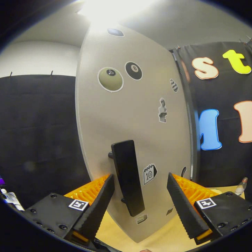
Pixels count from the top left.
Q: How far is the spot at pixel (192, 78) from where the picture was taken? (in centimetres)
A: ~63.1 cm
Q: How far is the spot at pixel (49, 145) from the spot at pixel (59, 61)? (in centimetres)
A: ~129.8 cm
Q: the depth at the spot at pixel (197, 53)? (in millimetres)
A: ~566 mm
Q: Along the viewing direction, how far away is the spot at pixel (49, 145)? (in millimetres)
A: ~893 mm
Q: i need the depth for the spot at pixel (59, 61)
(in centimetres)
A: ~116.7 cm
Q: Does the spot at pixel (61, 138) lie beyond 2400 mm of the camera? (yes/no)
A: No
